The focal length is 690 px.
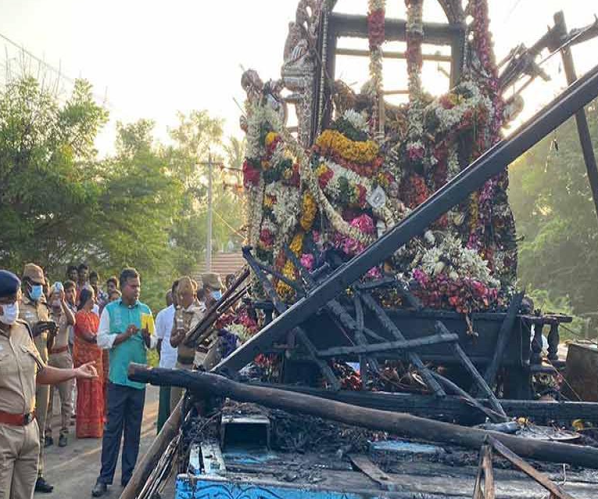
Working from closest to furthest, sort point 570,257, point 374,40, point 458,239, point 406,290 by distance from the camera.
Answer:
point 406,290, point 458,239, point 374,40, point 570,257

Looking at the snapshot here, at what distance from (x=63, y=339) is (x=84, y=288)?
156 cm

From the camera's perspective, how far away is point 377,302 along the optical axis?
458 centimetres

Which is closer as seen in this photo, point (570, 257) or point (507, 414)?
point (507, 414)

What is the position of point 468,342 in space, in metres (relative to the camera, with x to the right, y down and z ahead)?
(1.09, 0.61, 4.56)

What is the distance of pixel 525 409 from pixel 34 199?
1390 cm

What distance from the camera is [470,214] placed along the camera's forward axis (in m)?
5.83

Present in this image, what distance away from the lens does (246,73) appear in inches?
226

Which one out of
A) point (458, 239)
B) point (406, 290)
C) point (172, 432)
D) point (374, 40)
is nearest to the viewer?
point (172, 432)

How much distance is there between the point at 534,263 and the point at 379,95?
2517 cm

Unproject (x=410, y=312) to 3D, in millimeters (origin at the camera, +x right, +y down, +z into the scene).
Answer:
(692, 395, 4381)

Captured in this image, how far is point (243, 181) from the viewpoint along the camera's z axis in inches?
238

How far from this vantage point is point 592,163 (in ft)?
18.2

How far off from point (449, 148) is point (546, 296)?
2192cm

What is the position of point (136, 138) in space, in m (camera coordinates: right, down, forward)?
(-4.83, -3.30, 20.39)

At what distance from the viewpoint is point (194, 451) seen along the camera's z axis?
300 cm

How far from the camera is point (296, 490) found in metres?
2.56

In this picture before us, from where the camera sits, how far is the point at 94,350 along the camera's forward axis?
9600mm

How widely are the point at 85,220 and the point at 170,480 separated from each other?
44.1 feet

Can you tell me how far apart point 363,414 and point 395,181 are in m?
3.04

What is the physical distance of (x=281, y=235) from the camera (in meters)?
5.60

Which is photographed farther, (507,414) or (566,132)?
(566,132)
